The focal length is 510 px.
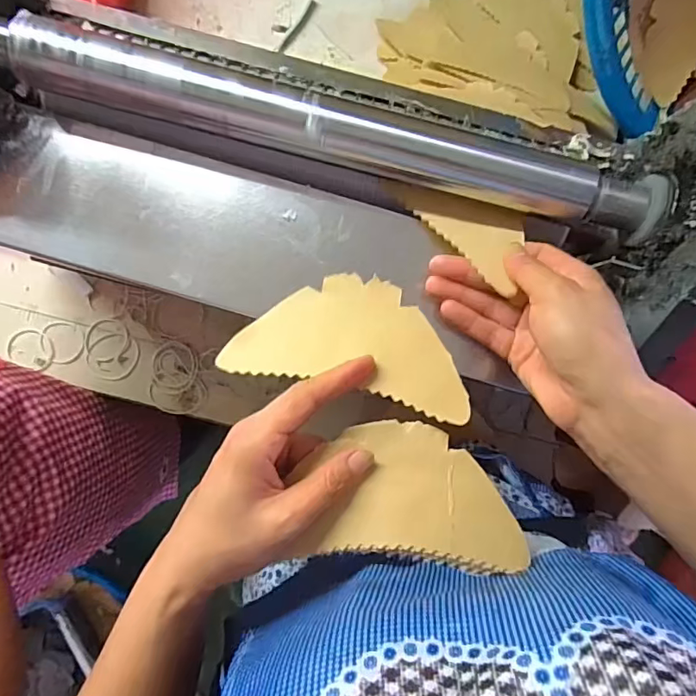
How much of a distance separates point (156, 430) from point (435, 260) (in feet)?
1.457

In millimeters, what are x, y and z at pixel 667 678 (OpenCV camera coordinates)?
(108, 112, 171)

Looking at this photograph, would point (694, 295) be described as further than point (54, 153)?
No

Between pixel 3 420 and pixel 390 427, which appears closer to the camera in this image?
pixel 390 427

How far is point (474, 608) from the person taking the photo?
288 mm

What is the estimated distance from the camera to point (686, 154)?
0.326 meters

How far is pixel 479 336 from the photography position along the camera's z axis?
0.340m

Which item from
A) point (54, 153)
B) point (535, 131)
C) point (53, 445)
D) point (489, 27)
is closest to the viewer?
point (54, 153)

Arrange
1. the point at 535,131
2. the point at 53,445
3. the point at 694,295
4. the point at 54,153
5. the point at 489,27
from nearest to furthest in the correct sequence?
the point at 694,295 < the point at 54,153 < the point at 535,131 < the point at 53,445 < the point at 489,27

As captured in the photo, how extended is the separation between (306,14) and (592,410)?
49.8cm

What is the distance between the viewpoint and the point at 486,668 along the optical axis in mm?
199

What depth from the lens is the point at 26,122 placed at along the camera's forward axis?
352mm

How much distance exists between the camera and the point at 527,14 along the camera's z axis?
1.751 ft

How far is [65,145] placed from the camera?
353 millimetres

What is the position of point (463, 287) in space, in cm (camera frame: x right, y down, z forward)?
(7.6, -4.0, 33.4)

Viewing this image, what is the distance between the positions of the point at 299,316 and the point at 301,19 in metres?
0.390

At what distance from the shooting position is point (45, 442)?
1.481 feet

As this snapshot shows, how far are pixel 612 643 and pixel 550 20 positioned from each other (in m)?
0.581

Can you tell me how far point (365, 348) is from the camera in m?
0.314

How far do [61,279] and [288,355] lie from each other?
1.176 ft

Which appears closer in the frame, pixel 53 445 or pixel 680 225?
pixel 680 225

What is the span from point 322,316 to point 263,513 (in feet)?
0.403

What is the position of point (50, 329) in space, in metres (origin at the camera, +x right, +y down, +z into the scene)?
(-0.318, -0.020, 0.546)
